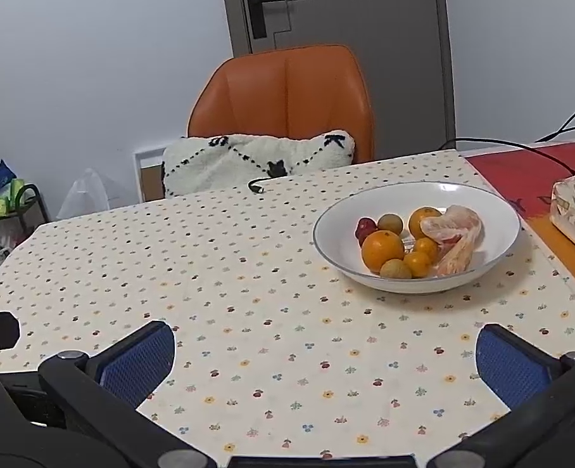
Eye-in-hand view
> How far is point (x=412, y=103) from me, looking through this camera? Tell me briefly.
Roughly 192.6 centimetres.
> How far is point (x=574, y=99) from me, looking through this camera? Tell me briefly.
Roughly 102.9 centimetres.
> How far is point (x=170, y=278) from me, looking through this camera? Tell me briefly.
Roughly 51.9 centimetres.
